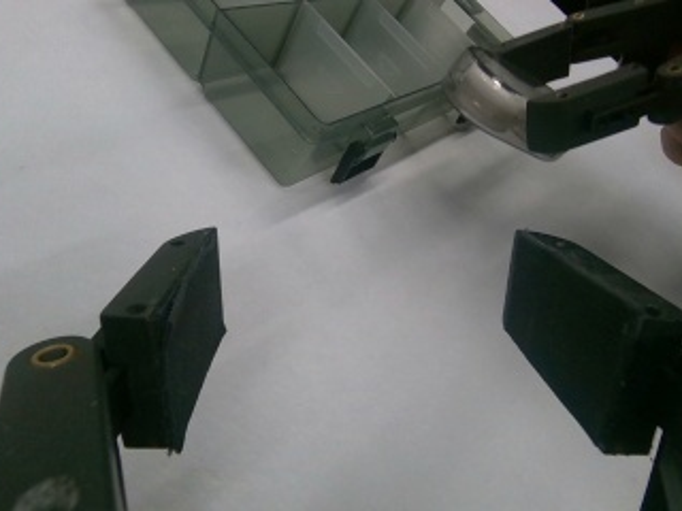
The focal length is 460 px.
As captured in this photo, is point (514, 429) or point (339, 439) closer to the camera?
point (339, 439)

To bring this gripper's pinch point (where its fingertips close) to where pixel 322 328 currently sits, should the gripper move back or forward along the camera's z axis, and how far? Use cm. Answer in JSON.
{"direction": "forward", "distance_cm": 6.3}

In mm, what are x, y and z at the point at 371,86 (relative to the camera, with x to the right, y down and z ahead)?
(13, -74, 202)

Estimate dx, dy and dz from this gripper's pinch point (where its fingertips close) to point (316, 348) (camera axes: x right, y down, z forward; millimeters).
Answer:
(-13, 32, 58)

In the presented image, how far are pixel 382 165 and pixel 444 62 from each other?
0.280ft

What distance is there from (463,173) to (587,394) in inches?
7.93

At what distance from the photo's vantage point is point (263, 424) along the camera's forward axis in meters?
0.147

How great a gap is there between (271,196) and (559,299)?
13.2 centimetres

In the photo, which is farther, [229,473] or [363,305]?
[363,305]

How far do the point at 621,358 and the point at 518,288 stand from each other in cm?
2.9

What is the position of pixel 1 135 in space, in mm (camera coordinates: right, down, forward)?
(-118, -42, 153)

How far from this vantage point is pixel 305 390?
159 millimetres

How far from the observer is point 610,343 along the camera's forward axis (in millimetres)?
77

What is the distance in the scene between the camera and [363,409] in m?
0.166

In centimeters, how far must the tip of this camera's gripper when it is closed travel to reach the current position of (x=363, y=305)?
7.9

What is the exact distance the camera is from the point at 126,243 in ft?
0.509

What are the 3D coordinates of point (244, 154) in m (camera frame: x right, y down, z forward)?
(-0.042, -0.044, 0.200)

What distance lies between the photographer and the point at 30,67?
0.565ft

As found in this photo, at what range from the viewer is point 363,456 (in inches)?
6.19

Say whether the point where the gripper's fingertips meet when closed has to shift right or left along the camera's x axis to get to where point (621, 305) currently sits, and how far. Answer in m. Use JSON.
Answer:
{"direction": "right", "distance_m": 0.040}

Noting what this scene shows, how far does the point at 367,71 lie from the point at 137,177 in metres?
0.106

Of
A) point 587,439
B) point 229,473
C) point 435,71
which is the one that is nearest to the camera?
point 229,473

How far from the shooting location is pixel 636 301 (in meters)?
0.073

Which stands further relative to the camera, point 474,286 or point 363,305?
point 474,286

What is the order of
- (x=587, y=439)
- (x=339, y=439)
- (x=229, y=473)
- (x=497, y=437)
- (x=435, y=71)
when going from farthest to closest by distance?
(x=435, y=71), (x=587, y=439), (x=497, y=437), (x=339, y=439), (x=229, y=473)

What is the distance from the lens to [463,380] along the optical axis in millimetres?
194

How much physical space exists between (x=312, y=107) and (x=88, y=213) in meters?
0.119
